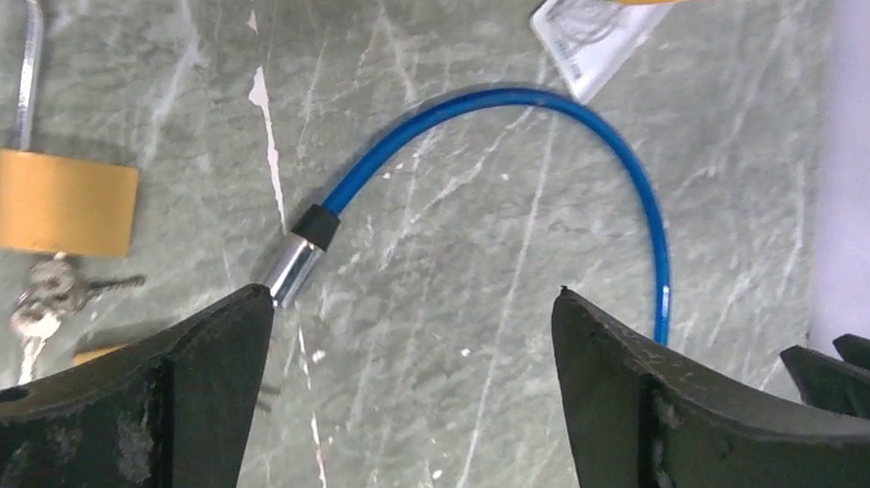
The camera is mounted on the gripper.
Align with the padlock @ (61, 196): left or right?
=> left
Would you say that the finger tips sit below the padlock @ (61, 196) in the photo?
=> yes
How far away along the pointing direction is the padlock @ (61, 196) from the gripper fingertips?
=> 9.1 cm
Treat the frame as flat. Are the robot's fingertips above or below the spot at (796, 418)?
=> above
